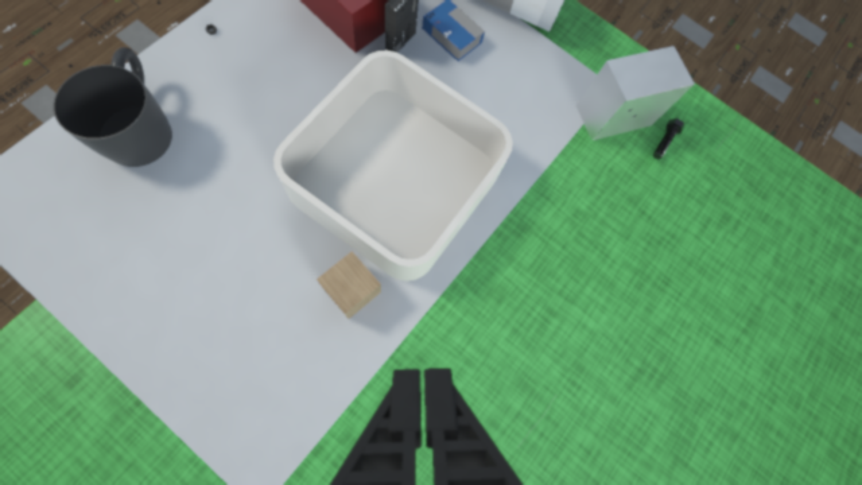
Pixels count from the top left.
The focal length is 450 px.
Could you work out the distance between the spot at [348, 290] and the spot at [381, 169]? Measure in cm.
13 cm.
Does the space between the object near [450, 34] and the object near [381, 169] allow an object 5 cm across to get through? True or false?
True.
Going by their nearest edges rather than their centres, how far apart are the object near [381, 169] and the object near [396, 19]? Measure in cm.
4 cm.
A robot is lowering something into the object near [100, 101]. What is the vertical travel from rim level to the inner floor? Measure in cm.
5 cm.
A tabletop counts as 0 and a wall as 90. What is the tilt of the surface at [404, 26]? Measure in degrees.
90 deg.
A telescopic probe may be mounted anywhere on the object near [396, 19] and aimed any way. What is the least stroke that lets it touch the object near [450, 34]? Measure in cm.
1 cm.
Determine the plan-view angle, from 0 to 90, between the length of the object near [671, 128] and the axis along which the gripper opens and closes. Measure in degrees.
53 deg.
